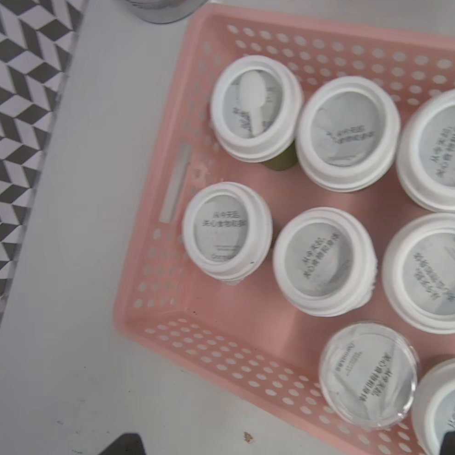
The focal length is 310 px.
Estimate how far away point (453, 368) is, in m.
0.197
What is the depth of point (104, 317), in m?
0.367
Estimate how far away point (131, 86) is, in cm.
36.4
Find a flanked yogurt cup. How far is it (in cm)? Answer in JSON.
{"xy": [227, 220], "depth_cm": 24.1}
